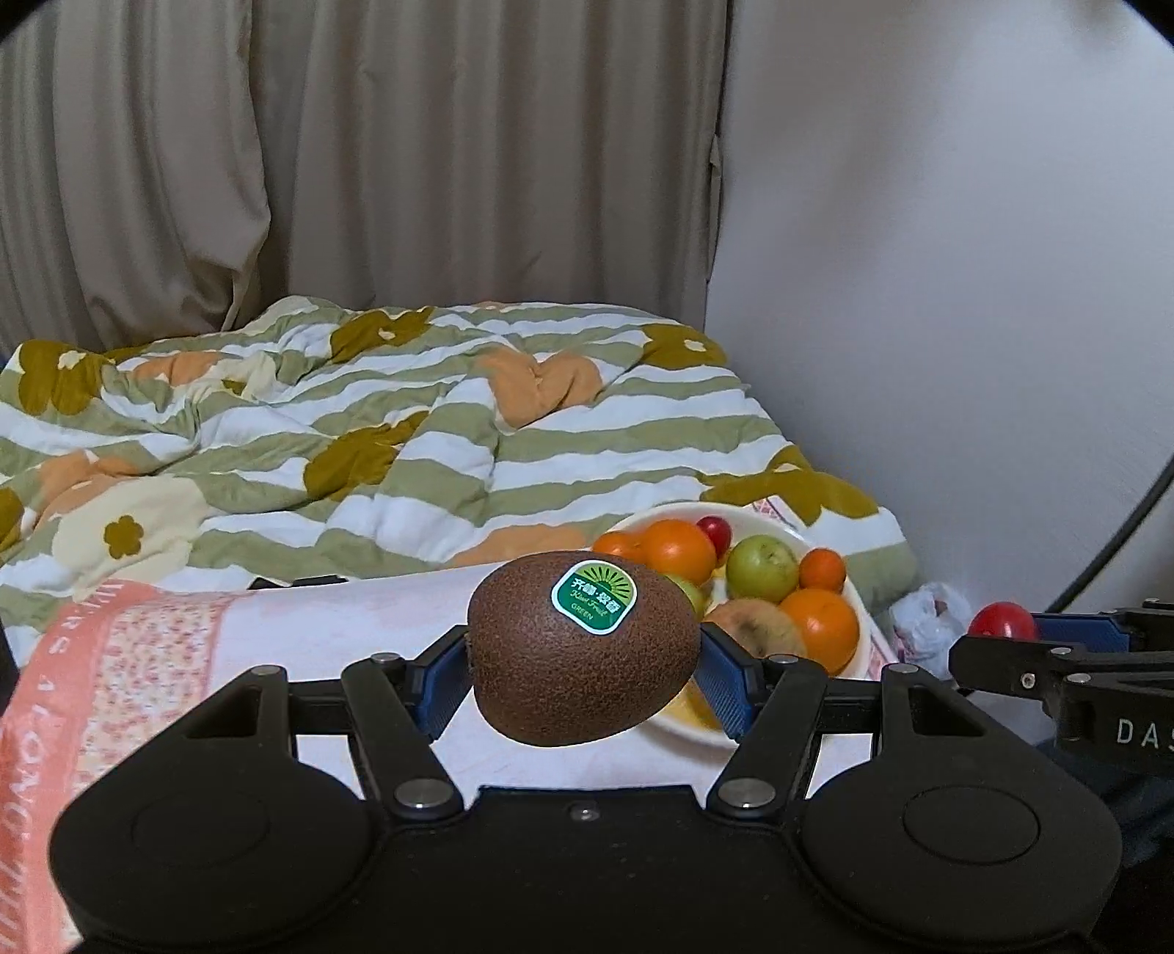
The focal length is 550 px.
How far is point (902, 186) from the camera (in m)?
0.656
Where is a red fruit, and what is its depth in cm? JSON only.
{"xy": [1009, 621], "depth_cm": 14.0}
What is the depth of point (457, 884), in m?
0.046
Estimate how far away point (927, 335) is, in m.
0.702
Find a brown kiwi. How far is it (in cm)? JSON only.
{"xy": [552, 680], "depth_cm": 11.9}
